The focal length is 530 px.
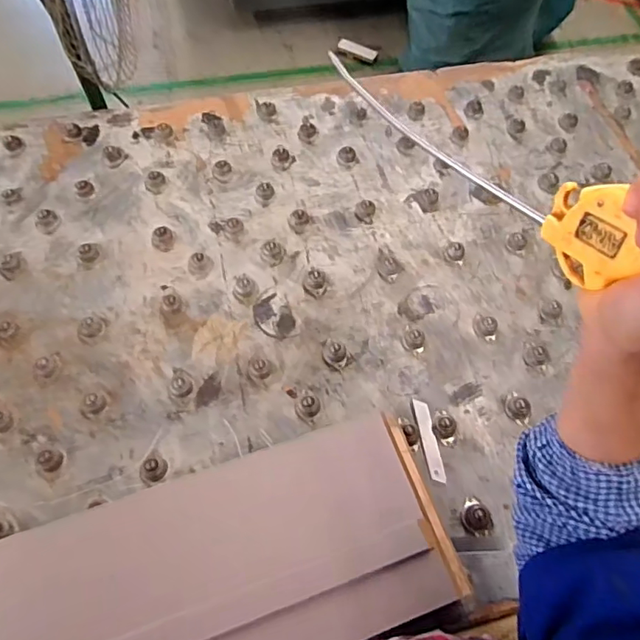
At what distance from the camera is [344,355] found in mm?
679

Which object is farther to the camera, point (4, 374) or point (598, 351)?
point (4, 374)

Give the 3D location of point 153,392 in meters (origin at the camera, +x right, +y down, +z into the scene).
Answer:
(-0.202, 0.090, 0.660)

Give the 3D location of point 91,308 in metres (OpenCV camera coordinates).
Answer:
(-0.300, -0.013, 0.726)

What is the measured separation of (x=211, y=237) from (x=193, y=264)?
0.054 metres

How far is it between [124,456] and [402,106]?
0.717 metres

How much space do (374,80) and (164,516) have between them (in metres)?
0.818

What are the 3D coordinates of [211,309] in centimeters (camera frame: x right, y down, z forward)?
(-14.3, -1.3, 72.3)

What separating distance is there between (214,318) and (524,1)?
1.847 meters

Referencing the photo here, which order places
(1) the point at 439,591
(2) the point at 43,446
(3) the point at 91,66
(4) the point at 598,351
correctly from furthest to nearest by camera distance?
(3) the point at 91,66 > (2) the point at 43,446 > (1) the point at 439,591 > (4) the point at 598,351

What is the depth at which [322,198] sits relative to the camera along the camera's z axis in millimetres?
833

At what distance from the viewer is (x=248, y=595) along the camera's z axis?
54.3 centimetres

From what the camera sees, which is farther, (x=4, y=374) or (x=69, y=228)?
(x=69, y=228)

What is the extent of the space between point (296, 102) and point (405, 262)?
0.384 meters

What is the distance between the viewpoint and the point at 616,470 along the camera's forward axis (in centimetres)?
31.8

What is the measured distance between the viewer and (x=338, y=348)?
678 millimetres

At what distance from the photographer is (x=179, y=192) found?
2.751 ft

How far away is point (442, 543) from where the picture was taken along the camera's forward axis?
524 millimetres

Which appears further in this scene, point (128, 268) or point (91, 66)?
point (91, 66)

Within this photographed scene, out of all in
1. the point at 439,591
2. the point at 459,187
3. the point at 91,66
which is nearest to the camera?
the point at 439,591

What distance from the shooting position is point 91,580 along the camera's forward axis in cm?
54.6

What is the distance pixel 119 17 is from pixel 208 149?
40.4 centimetres

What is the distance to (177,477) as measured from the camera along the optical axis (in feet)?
1.975
